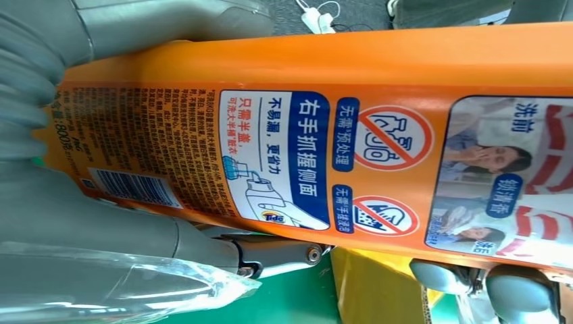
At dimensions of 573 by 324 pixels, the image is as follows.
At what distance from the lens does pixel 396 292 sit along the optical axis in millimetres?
239

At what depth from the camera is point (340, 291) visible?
0.278 metres

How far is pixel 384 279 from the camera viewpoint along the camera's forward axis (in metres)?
0.244

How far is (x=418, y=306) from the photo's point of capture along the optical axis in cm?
22.8

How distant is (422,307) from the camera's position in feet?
0.740

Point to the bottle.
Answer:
(324,135)

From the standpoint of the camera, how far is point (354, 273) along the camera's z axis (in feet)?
0.867

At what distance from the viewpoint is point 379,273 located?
0.246 metres
